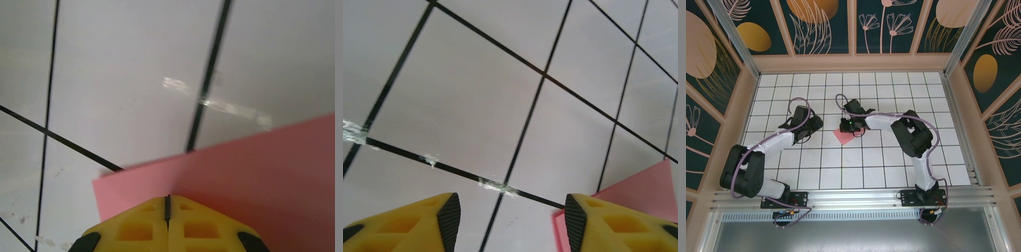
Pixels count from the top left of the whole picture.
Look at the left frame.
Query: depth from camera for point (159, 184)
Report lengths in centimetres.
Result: 10.2
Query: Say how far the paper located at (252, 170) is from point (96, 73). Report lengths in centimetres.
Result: 8.9
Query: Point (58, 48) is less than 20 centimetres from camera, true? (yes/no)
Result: Yes.
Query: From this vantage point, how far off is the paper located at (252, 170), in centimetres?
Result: 8.1
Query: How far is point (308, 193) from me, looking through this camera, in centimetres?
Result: 7.4
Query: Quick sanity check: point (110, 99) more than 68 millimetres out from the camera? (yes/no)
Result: Yes.
